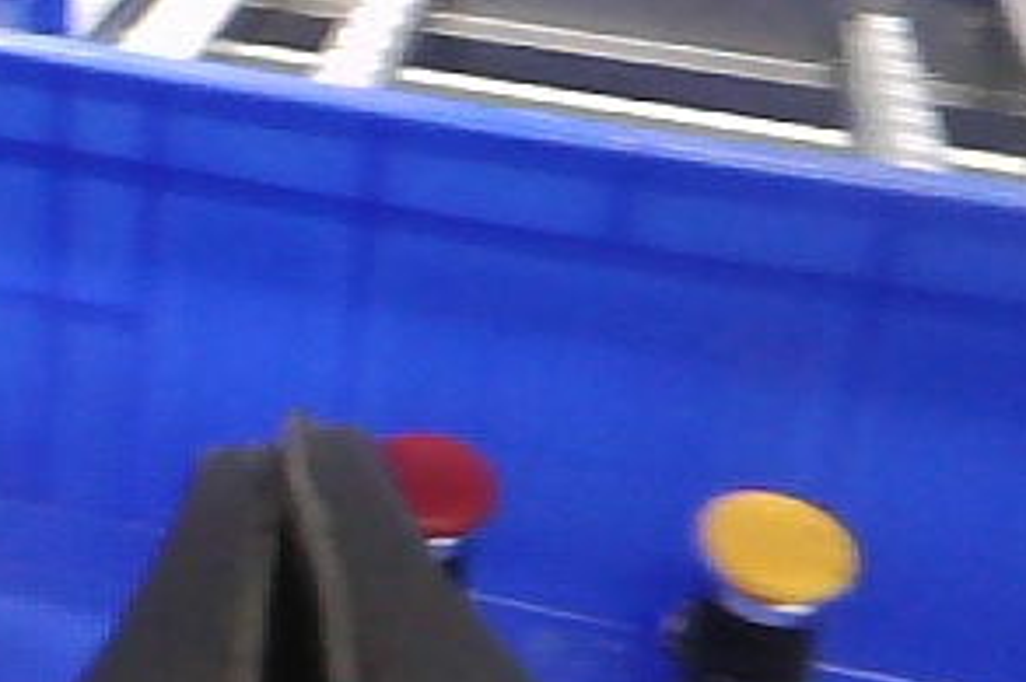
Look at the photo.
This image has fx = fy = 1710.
[request] Based on the photo, is the yellow button at (772, 547) narrow enough to grip with fingers that open to 9 centimetres?
Options: Yes | No
[reply] Yes
[request] What horizontal direction, left or right, takes the yellow button at (772, 547) to the red button at (446, 477) in this picture?
Options: left | right
[reply] left
